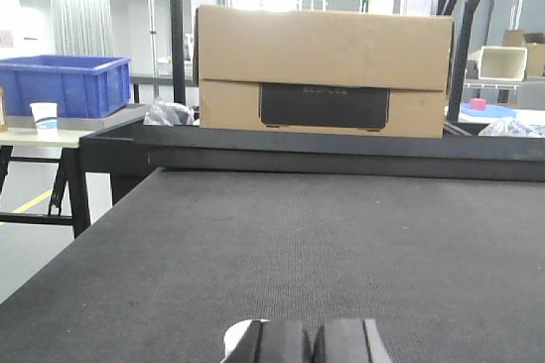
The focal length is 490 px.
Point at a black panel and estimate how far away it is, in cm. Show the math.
Position in the image: (323, 103)
Endpoints: (259, 104), (388, 108)
Size in pixels = √((388 − 259)² + (108 − 104)²) = 129 px
True size ≈ 26.0 cm
Depth = focal length × true size / size in pixels = 490 × 26.0 / 129 = 98.8 cm
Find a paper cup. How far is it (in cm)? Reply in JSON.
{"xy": [45, 113], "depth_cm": 144.3}
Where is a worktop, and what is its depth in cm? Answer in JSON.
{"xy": [36, 135], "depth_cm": 143.9}
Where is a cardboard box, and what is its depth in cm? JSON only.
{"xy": [323, 71], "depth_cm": 95.9}
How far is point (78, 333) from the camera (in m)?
0.407
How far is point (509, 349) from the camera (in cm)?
40.2
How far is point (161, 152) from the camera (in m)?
0.960
